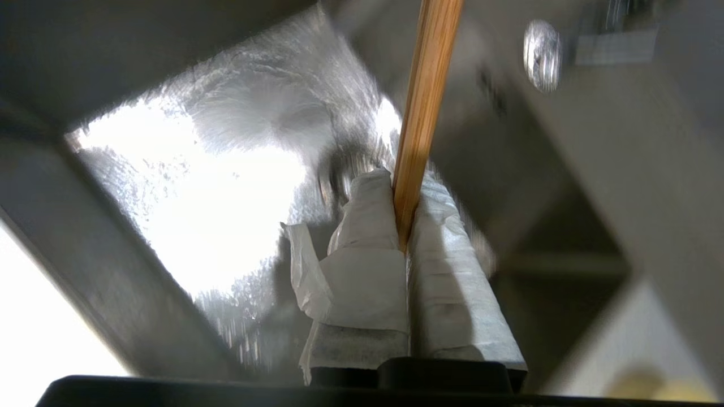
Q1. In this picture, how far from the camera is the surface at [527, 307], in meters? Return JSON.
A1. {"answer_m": 0.438}

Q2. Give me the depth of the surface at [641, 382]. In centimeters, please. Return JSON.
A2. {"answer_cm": 34.2}

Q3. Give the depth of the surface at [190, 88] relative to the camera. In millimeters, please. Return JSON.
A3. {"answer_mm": 462}

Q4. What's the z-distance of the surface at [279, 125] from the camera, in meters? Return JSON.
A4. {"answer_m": 0.493}

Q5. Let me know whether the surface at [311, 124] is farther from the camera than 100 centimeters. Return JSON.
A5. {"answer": false}

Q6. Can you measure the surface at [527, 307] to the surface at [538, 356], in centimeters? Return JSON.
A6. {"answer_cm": 7.8}

